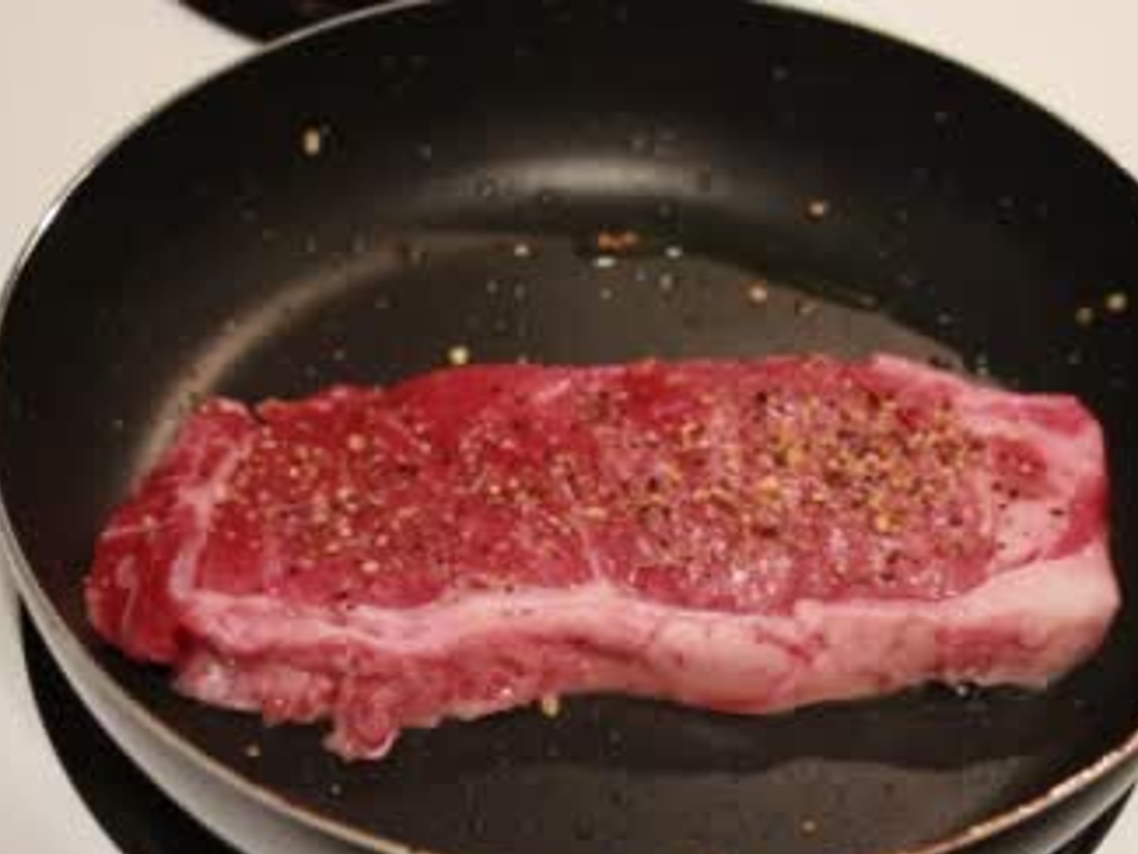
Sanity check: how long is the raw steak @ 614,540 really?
A ruler laid along the raw steak @ 614,540 would read about 20.0 cm.
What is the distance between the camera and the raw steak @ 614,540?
Along the camera's viewing axis, the raw steak @ 614,540 is 48.7 cm out.
